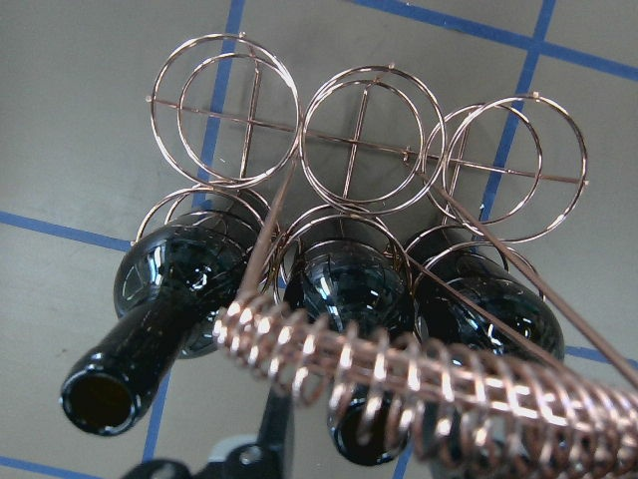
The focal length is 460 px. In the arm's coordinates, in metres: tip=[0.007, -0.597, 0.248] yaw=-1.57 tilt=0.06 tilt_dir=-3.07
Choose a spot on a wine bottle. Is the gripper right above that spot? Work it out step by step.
Wine bottle: at (180, 273)
Where the gripper would land: (356, 409)
Offset right in the picture ≈ -0.077 m
Offset up in the picture ≈ 0.035 m
Picture right, in the arm's axes = (cos(yaw), sin(yaw)) = (cos(-1.57), sin(-1.57)) = (0.001, -1.000)
Picture up, in the arm's axes = (-sin(yaw), cos(yaw)) = (1.000, 0.001)
Move = offset right × picture right + offset up × picture up = -0.077 × (0.001, -1.000) + 0.035 × (1.000, 0.001) = (0.035, 0.077) m
Target = tip + move = (0.007, -0.597) + (0.035, 0.077) = (0.042, -0.520) m
Distance to move = √(0.035² + 0.077²) = 0.085 m
Lined up (within 0.02 m)? 0.085 ≥ 0.02, so no
